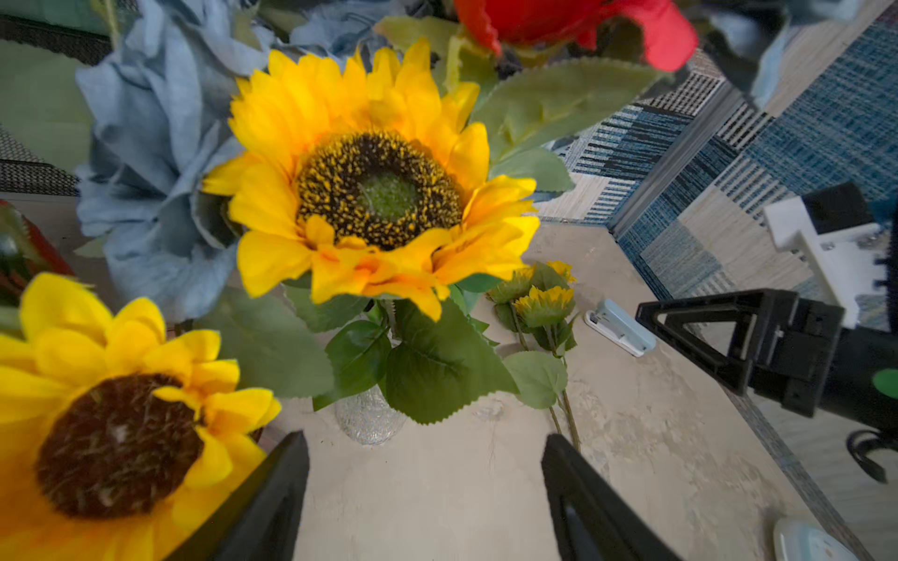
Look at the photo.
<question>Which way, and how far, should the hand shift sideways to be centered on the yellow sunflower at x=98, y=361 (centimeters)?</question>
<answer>Close to 9 cm left.</answer>
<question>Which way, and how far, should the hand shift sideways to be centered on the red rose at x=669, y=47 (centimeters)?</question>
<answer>Close to 6 cm right.</answer>
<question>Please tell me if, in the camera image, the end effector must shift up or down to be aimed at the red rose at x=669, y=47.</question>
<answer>Up, in the image.</answer>
